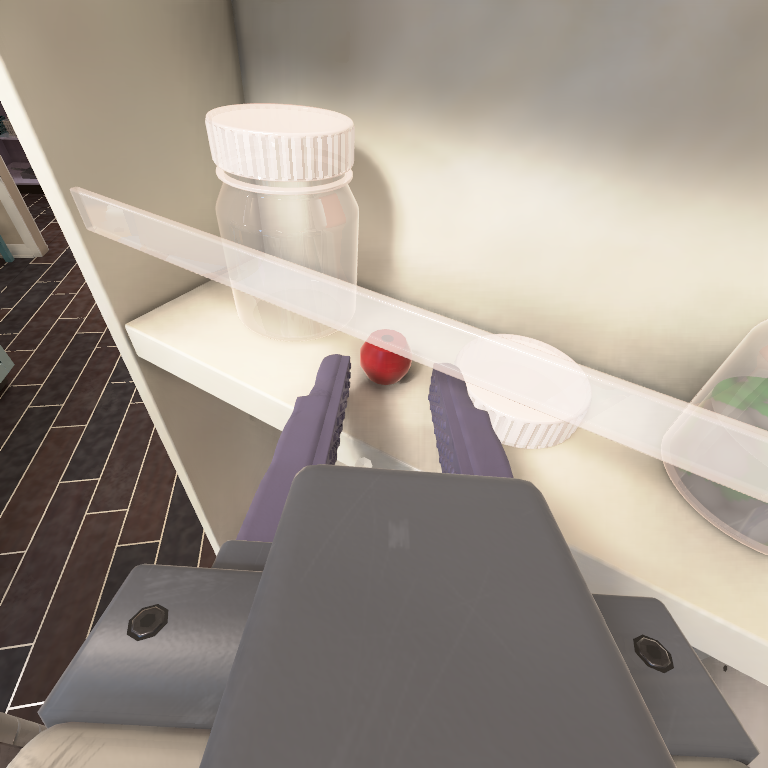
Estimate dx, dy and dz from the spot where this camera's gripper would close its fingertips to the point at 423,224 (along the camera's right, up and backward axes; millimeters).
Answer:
(19, 83, -49)

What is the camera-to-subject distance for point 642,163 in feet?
0.519

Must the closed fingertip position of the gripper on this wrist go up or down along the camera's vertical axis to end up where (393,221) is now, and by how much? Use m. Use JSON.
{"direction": "up", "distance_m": 0.088}

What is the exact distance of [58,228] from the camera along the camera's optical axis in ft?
10.874

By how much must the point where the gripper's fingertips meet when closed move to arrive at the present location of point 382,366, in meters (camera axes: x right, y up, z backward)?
(-0.003, 0.005, -0.013)

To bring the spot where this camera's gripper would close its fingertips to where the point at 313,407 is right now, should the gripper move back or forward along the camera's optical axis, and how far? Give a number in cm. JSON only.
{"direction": "back", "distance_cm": 4.5}

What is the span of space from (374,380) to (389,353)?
18mm

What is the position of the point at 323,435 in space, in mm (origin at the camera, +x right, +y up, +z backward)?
(-17, -14, -112)

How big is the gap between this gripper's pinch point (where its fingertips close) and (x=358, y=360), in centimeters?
4.2

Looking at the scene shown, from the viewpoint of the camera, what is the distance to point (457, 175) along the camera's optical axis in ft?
0.638

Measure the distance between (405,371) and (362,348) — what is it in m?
0.023

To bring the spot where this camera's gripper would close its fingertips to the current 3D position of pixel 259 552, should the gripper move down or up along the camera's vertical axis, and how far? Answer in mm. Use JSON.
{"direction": "down", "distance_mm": 33}

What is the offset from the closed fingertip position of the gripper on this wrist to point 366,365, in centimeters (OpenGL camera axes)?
(-1.1, 0.6, -1.6)

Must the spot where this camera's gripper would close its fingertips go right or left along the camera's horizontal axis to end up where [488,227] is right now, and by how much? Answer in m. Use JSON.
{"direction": "right", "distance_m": 0.050}

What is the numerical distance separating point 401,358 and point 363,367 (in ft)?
0.062

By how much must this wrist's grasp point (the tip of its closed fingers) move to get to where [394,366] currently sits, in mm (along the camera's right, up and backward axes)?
(2, 5, -13)

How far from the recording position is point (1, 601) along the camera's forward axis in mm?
1315

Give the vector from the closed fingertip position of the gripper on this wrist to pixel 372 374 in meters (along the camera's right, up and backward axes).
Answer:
(-0.008, 0.001, -0.017)

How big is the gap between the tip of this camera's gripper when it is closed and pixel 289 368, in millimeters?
58

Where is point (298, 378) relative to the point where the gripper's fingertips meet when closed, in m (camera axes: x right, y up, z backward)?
(-0.044, 0.000, -0.025)
